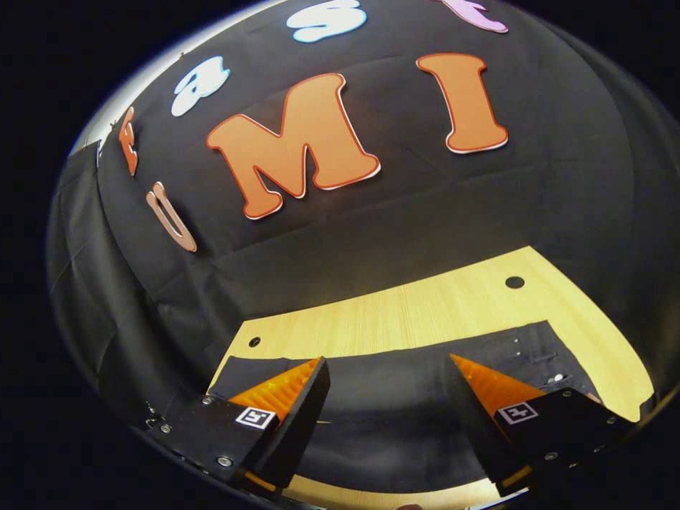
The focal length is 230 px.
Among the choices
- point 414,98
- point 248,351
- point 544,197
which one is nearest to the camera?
point 414,98

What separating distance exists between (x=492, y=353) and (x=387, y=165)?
20.04 inches

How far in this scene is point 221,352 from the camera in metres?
0.980

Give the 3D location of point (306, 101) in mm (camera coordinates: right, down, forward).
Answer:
(-92, -377, 391)

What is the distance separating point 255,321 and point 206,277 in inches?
11.93

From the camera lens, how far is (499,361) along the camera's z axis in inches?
12.30

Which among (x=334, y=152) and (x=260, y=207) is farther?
(x=260, y=207)

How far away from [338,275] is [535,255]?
63.2cm

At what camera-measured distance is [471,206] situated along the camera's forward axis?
1.650 feet

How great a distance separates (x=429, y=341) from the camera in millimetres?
462

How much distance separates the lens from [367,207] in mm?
532

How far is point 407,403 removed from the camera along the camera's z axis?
12.90 inches

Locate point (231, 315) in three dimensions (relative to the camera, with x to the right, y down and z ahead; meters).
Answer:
(-0.468, 0.280, 0.859)

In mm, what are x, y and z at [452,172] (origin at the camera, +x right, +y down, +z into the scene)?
(254, -225, 456)

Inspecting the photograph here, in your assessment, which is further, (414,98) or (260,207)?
(260,207)

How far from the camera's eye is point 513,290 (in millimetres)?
461

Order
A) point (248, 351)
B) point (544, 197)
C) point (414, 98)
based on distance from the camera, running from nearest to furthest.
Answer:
1. point (414, 98)
2. point (544, 197)
3. point (248, 351)

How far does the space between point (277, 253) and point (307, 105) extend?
0.440m

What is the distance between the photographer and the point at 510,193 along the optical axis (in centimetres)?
46.2

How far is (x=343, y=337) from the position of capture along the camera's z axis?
0.615m

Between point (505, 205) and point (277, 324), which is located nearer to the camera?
point (505, 205)

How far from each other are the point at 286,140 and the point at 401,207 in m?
0.327

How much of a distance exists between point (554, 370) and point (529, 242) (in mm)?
497
